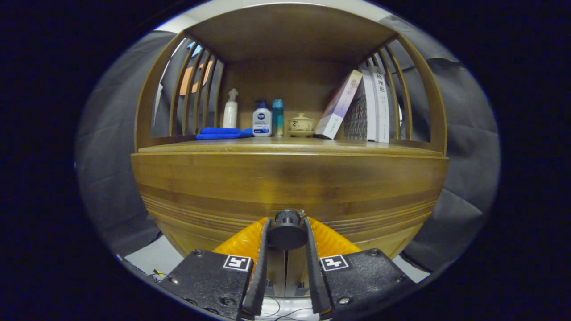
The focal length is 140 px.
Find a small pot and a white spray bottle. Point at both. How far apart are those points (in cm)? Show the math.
Small pot: pixel (300, 123), depth ~ 39.9 cm
White spray bottle: pixel (230, 109), depth ~ 41.4 cm
Offset in the image plane ~ 23.5 cm
Depth offset = 41.4 - 39.9 = 1.5 cm
Distance = sqrt(offset in the image plane**2 + depth offset**2) = sqrt(23.5**2 + 1.5**2) = 23.5 cm
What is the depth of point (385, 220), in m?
0.15
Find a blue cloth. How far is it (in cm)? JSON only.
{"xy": [217, 133], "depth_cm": 34.1}
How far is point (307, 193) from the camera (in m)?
0.14
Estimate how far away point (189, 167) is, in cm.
14.0
